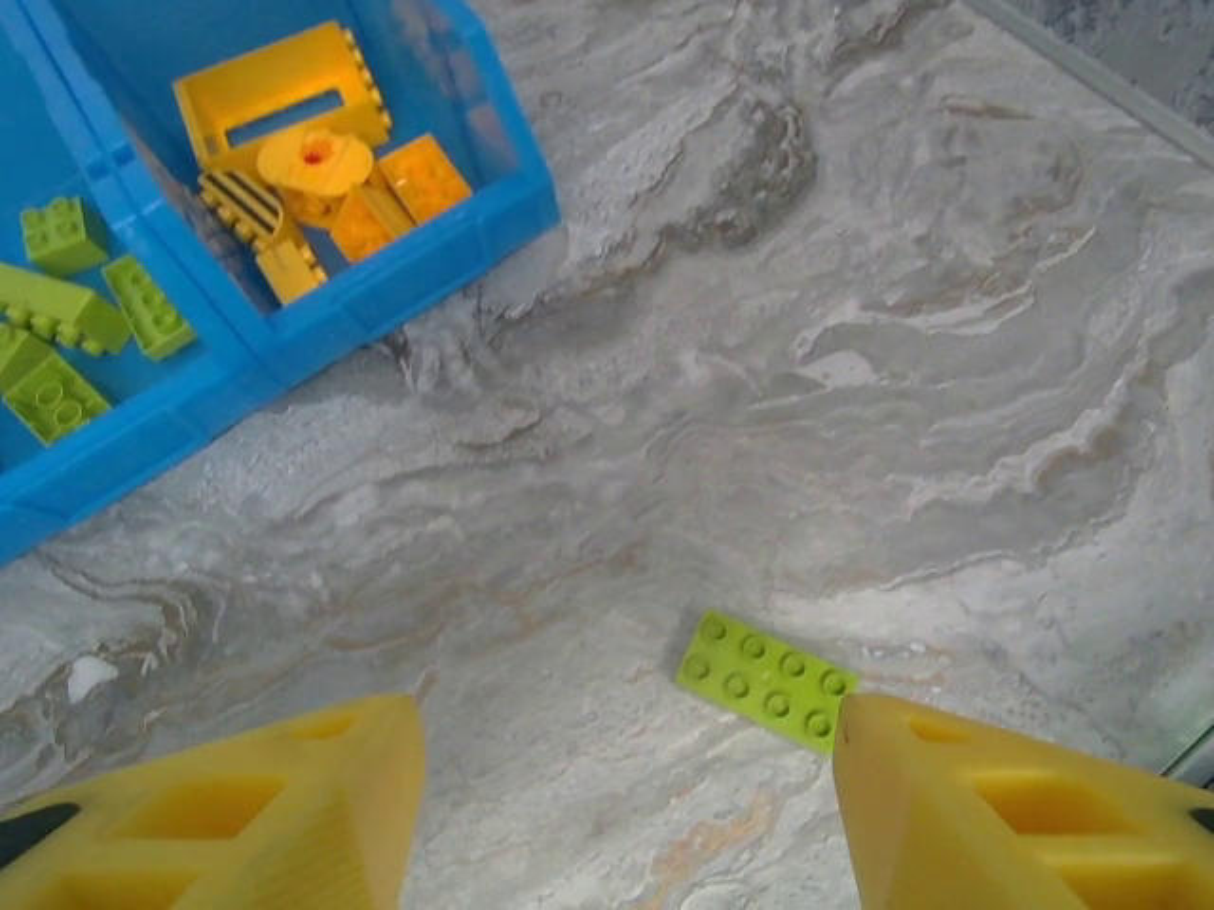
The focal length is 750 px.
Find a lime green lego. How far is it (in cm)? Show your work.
Location: (740, 668)
Edge pixels: (750, 718), (784, 642)
Size in the image = sqrt((784 - 750)^2 + (718 - 642)^2) = 83 px
Real size ≈ 3.1 cm
Depth = focal length * real size / size in the image = 750 * 3.1 / 83 = 28.0 cm
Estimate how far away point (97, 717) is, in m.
0.31
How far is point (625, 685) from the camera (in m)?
0.30
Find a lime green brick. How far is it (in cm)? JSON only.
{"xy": [52, 399], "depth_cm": 34.8}
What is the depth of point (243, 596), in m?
0.33
